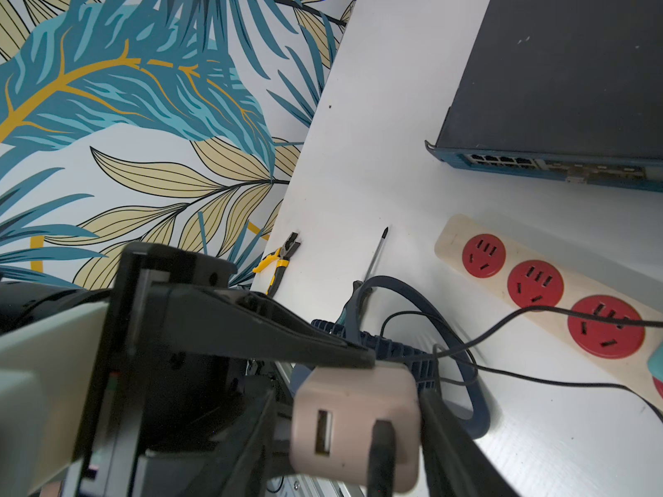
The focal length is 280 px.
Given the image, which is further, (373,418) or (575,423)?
(575,423)

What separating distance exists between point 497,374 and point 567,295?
89 millimetres

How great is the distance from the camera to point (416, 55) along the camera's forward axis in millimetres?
399

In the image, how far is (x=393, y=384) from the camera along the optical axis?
93 millimetres

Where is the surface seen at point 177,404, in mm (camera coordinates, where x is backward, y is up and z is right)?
(-114, -57, -61)

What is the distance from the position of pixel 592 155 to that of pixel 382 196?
237mm

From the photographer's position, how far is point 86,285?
0.573 metres

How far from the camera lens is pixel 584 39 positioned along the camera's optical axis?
20.0 cm

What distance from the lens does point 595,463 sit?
0.600 ft

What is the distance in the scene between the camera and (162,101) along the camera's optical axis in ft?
1.749

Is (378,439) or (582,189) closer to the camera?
(378,439)

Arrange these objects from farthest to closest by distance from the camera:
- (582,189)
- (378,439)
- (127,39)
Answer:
(127,39)
(582,189)
(378,439)

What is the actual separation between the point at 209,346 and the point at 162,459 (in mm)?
36

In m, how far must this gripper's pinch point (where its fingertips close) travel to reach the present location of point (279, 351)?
0.030

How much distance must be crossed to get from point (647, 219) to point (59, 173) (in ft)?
2.489

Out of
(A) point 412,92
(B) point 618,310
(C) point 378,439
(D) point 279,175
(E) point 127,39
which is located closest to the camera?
(C) point 378,439

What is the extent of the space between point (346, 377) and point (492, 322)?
0.210 metres

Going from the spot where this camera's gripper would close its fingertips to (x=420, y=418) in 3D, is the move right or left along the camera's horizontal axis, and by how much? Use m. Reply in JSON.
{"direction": "right", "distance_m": 0.022}

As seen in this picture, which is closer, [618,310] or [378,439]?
[378,439]

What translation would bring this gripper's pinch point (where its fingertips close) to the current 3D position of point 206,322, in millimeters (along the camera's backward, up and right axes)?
(-12, 24, -52)

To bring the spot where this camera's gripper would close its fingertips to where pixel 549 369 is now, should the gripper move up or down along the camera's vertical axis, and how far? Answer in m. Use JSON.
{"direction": "down", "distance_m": 0.039}

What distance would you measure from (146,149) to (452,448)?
64.9 centimetres

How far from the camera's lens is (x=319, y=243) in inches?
19.30

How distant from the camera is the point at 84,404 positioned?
0.348 ft

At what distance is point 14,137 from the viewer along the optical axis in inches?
17.97

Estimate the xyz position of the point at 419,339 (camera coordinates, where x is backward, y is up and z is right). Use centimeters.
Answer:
(-30.4, -9.3, 9.8)

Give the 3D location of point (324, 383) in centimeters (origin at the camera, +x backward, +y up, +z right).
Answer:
(-9.2, -4.1, -0.2)
